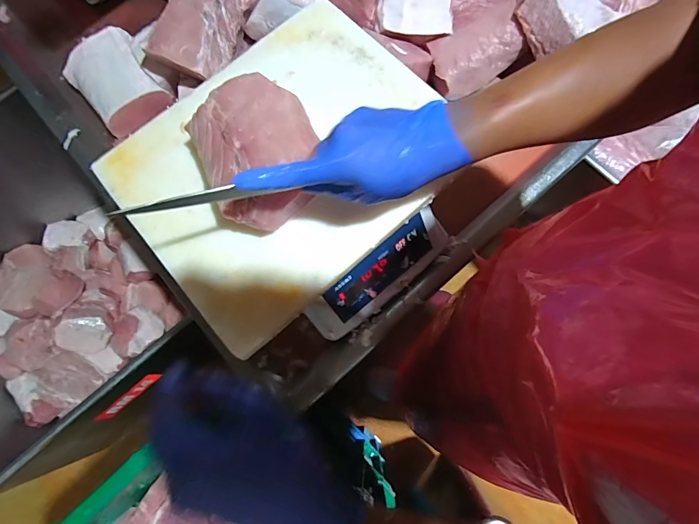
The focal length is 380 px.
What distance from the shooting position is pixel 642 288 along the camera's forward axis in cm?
17.1

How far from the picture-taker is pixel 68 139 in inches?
25.90

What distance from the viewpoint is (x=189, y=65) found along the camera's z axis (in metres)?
0.590

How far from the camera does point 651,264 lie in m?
0.177

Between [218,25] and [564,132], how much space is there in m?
0.525

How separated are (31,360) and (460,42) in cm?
125.2

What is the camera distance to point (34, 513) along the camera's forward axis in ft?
4.788

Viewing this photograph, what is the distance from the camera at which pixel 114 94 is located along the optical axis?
641mm

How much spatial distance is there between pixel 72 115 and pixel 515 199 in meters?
0.781

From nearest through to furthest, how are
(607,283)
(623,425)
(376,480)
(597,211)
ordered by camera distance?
(623,425), (607,283), (597,211), (376,480)

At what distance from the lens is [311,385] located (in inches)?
21.21

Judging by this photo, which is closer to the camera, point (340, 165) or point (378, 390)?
point (340, 165)

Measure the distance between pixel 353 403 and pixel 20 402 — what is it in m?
0.936

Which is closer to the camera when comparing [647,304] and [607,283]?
[647,304]

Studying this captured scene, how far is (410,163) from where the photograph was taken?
32.7cm

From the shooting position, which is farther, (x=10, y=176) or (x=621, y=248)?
(x=10, y=176)

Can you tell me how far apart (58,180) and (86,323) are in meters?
0.462

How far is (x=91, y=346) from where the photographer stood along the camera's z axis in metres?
1.045

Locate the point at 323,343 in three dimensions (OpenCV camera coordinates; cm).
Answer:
(-3.9, 12.1, 56.9)

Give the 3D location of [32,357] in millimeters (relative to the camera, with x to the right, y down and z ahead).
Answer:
(-837, 253, 1015)

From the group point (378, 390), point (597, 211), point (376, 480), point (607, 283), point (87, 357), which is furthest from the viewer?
point (378, 390)

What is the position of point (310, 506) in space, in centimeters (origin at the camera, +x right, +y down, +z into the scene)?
(-2.5, 15.6, 24.6)

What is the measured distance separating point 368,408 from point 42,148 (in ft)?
4.171
